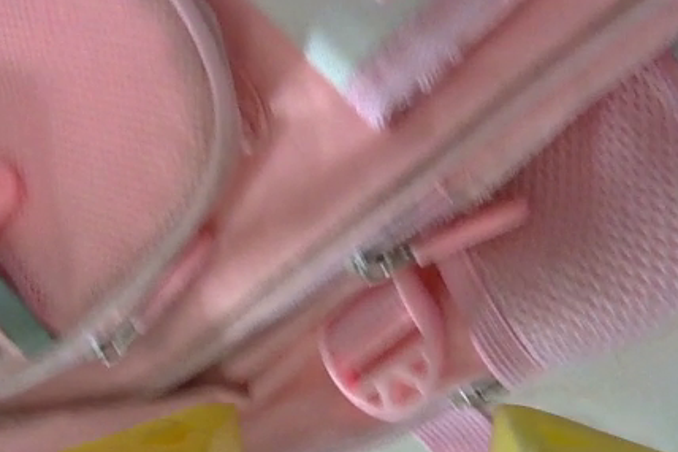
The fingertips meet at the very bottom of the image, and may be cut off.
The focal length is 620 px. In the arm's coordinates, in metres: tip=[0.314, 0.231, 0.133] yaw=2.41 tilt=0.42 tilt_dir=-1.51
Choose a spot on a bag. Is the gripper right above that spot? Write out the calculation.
Bag: at (176, 172)
Where the gripper would land: (443, 309)
Gap right in the picture: about -0.060 m
Gap up in the picture: about 0.034 m
Picture right, in the arm's axes = (cos(yaw), sin(yaw)) = (cos(2.41), sin(2.41)) = (-0.744, 0.668)
Picture up, in the arm's axes = (-sin(yaw), cos(yaw)) = (-0.668, -0.744)
Move = gap right * picture right + gap up * picture up = -0.060 * (-0.744, 0.668) + 0.034 * (-0.668, -0.744) = (0.022, -0.065) m
New position = tip + move = (0.314, 0.231) + (0.022, -0.065) = (0.336, 0.166) m
Distance to move = sqrt(0.022^2 + (-0.065)^2) = 0.069 m
Lined up (within 0.02 m)? 0.069 >= 0.02, so no
